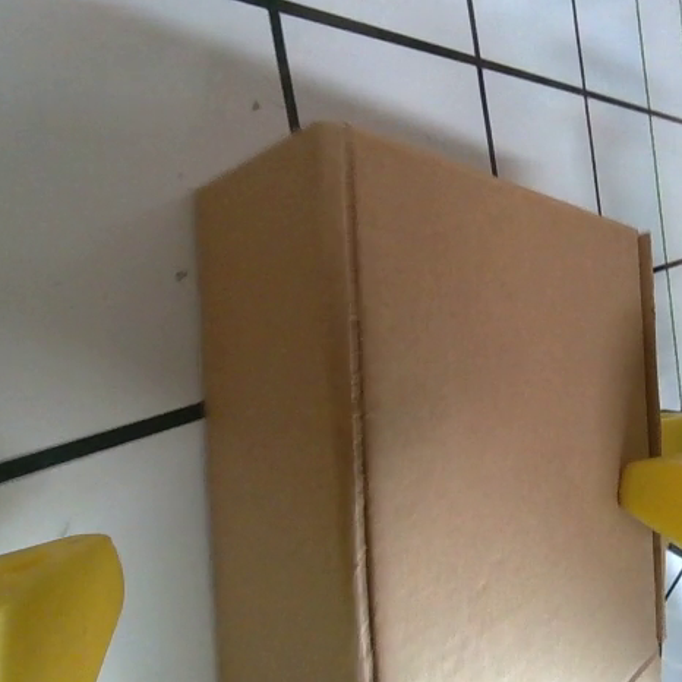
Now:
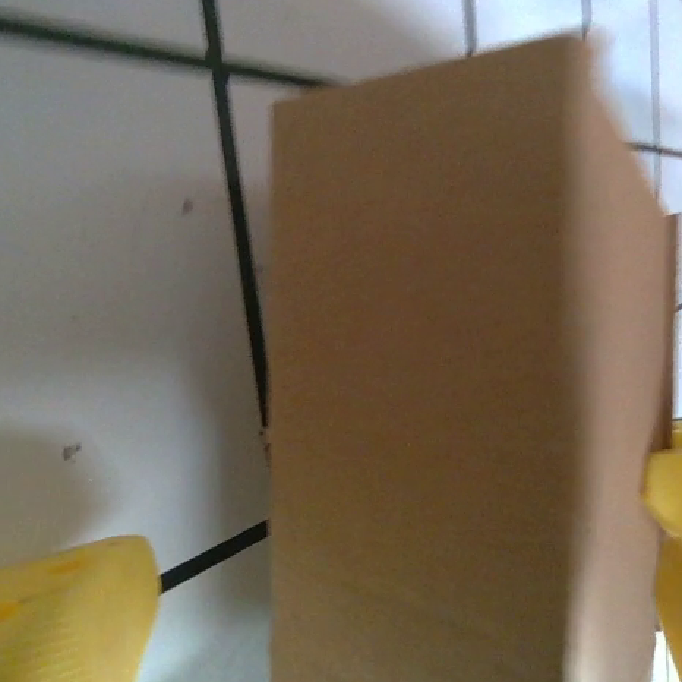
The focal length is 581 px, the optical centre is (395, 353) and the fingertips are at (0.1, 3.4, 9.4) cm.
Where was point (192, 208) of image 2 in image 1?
[259, 107]
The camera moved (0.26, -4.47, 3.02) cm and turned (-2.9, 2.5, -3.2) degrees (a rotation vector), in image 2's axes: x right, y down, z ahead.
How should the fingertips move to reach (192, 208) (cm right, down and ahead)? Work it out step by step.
In image 1: (259, 107)
Lens distortion: small
Without the rotation = (259, 107) rotated by (2.9, -2.5, 3.2) degrees = (244, 60)
Parallax in y = 60 − 208 = -148 px
Pixels from centre = 60 − 353 = -293 px
Depth = (focal length × move down − pixels from centre × move ahead) ÷ parallax = (581 × (-4.47) − (-293) × 3.02) ÷ (-148) = (-2597.07 − (-884.86)) ÷ (-148) = -1712.21 ÷ (-148) = 11.6 cm
Right of the camera = (x − centre x) × depth ÷ focal length = (192 − 395) × 11.6 ÷ 581 = -4.1 cm
Down from the camera = (y − centre y) × depth ÷ focal length = (208 − 353) × 11.6 ÷ 581 = -2.9 cm
From the fingertips = (right, down, depth) − fingertips = (-4.1, -2.9, 11.6) − (0.1, 3.4, 9.4) = (-4.2, -6.3, 2.2) cm
Is that point where the fingertips would close? no
